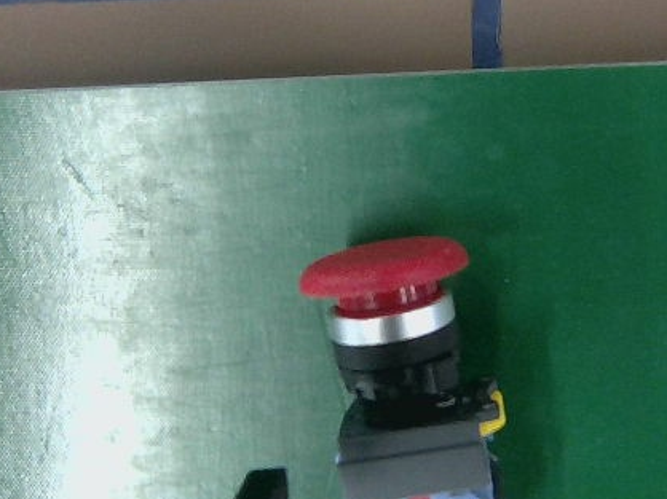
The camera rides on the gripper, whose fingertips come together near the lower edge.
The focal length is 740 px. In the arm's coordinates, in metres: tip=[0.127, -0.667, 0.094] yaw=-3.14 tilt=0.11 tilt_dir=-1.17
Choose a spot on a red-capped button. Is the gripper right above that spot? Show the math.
Red-capped button: at (385, 276)
Spot straight below the gripper: (498, 483)
Gap right in the image: about -0.024 m
Gap up in the image: about 0.045 m
Image right, in the arm's axes = (cos(yaw), sin(yaw)) = (cos(-3.14), sin(-3.14)) = (-1.000, -0.002)
Image up, in the arm's axes = (-sin(yaw), cos(yaw)) = (0.002, -1.000)
Move = gap right * image right + gap up * image up = -0.024 * (-1.000, -0.002) + 0.045 * (0.002, -1.000) = (0.024, -0.045) m
New position = tip + move = (0.127, -0.667) + (0.024, -0.045) = (0.151, -0.712) m
Distance to move = sqrt(0.024^2 + (-0.045)^2) = 0.051 m
Lined up (within 0.02 m)? 0.051 >= 0.02, so no
